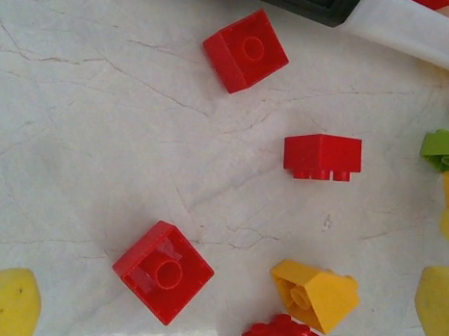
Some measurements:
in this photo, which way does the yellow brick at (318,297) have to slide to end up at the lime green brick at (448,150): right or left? right
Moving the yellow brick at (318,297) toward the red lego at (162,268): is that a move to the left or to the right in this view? left
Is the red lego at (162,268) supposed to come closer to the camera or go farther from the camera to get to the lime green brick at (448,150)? farther
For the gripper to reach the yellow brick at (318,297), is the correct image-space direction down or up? down
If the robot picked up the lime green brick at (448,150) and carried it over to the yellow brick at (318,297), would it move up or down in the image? down
